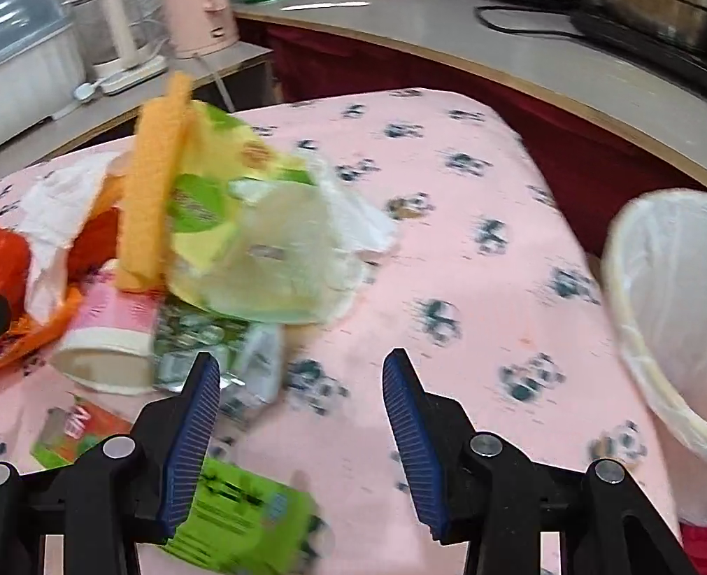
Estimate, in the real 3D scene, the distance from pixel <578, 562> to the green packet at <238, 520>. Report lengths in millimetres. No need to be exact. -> 154mm
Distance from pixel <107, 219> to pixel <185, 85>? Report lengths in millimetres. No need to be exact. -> 123mm
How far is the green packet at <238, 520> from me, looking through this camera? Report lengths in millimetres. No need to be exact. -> 170mm
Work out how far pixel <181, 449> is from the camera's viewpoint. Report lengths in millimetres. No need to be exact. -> 80mm
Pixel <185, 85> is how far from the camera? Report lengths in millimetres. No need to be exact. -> 226mm
